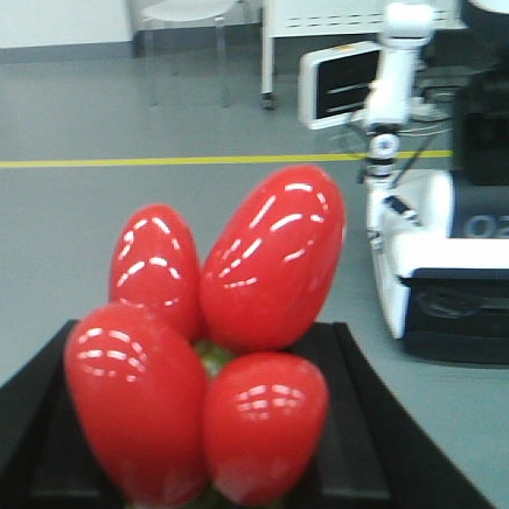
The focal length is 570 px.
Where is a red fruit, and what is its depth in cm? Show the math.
Position in the image: (266, 399)
Opposite edges: (203, 429), (321, 429)
Span in the image = 321 - 203 = 118 px
Actual span ≈ 1.7 cm
Depth = focal length × actual span / span in the image = 570 × 1.7 / 118 = 8.2 cm
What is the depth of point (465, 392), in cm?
142.0
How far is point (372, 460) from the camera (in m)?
0.084
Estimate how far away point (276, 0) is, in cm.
281.7
